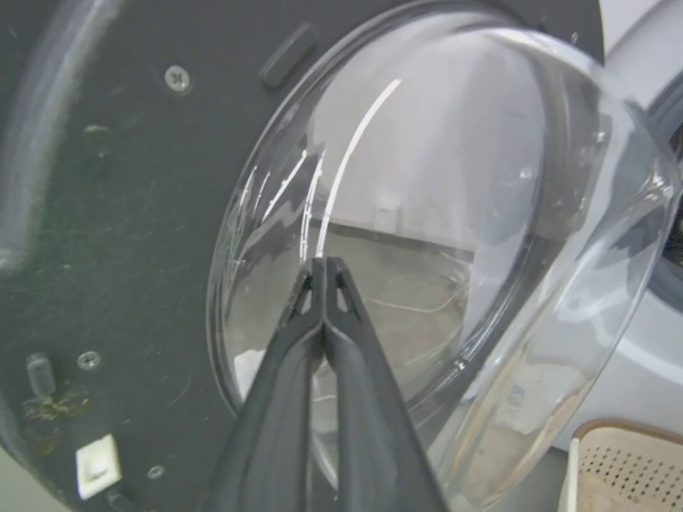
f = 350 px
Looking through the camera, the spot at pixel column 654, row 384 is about 43.3 centimetres away.
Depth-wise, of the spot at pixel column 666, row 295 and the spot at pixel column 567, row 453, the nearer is the spot at pixel column 666, row 295.
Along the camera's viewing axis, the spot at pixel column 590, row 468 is 47.3 centimetres out.
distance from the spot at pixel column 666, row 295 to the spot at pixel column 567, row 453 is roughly 24.2 centimetres
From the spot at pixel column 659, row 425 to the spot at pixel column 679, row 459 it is 5.1 centimetres.
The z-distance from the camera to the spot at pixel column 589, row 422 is 47.2 centimetres.
